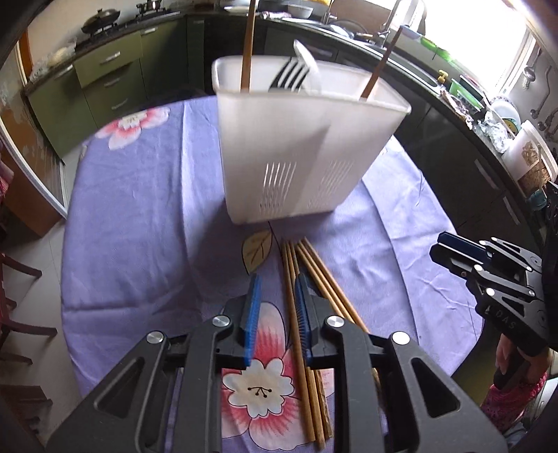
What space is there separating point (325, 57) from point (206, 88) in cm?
113.2

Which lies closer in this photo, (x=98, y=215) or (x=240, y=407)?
(x=240, y=407)

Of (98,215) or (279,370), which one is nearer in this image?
(279,370)

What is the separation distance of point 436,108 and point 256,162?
0.738 m

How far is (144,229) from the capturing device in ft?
0.705

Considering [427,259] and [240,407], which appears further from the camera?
[427,259]

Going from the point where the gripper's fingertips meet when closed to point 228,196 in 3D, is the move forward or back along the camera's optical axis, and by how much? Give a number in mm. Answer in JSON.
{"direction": "forward", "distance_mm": 54}

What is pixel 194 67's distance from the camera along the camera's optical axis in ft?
4.127

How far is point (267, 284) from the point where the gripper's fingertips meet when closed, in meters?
0.084

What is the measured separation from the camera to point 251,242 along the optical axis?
22.9 cm

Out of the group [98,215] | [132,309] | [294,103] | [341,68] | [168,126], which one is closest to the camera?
[294,103]

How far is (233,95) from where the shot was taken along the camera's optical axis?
9.3 cm

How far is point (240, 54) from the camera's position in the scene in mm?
927

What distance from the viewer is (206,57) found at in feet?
3.637

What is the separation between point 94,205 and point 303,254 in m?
0.288

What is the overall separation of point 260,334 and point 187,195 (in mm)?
178

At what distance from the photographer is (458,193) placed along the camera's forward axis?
0.600 meters

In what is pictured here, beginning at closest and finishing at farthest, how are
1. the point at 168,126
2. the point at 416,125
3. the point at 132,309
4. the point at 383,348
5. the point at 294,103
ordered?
the point at 383,348 → the point at 294,103 → the point at 132,309 → the point at 168,126 → the point at 416,125

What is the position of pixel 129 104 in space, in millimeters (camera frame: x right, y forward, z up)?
(-1178, 1186, 990)

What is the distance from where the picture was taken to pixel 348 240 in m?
0.249

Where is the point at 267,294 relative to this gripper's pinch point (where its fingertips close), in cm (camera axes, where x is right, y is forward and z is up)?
(-1.0, 7.6, -3.1)

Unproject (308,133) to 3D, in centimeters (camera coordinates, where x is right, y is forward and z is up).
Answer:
(2.0, 13.1, 6.3)

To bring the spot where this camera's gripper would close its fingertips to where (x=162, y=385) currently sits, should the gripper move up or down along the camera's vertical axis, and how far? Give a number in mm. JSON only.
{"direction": "down", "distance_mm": 20}

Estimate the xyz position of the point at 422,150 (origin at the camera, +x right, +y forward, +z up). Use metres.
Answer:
(0.544, 0.628, 0.293)

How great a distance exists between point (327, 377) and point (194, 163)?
30.2cm

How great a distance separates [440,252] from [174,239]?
0.860 ft

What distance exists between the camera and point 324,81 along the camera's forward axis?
0.148 meters
